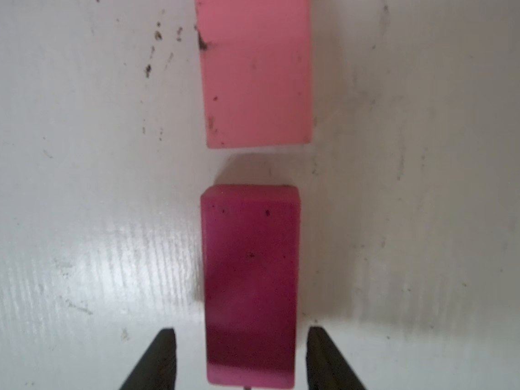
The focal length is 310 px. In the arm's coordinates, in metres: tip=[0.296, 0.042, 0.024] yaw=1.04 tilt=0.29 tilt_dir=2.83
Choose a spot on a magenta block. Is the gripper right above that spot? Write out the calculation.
Magenta block: pixel (249, 280)
Going straight down, the gripper lands at: (237, 345)
Gap right in the image ≈ 0.003 m
Gap up in the image ≈ 0.020 m
Image right, in the arm's axes = (cos(yaw), sin(yaw)) = (cos(1.04), sin(1.04)) = (0.506, 0.862)
Image up, in the arm's axes = (-sin(yaw), cos(yaw)) = (-0.862, 0.506)
Move = gap right × image right + gap up × image up = 0.003 × (0.506, 0.862) + 0.020 × (-0.862, 0.506) = (-0.016, 0.013) m
Target = tip + move = (0.296, 0.042) + (-0.016, 0.013) = (0.280, 0.055) m
Length of the move = √((-0.016)² + 0.013²) = 0.021 m
Lined up (within 0.02 m)? 0.021 ≥ 0.02, so no
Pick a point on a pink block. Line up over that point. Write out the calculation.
Pink block: pixel (254, 29)
Going straight down, the gripper lands at: (237, 345)
Gap right in the image ≈ 0.004 m
Gap up in the image ≈ 0.088 m
Image right, in the arm's axes = (cos(yaw), sin(yaw)) = (cos(1.04), sin(1.04)) = (0.506, 0.862)
Image up, in the arm's axes = (-sin(yaw), cos(yaw)) = (-0.862, 0.506)
Move = gap right × image right + gap up × image up = 0.004 × (0.506, 0.862) + 0.088 × (-0.862, 0.506) = (-0.074, 0.048) m
Target = tip + move = (0.296, 0.042) + (-0.074, 0.048) = (0.222, 0.090) m
Length of the move = √((-0.074)² + 0.048²) = 0.088 m
Already lined up (within 0.02 m)? 0.088 ≥ 0.02, so no
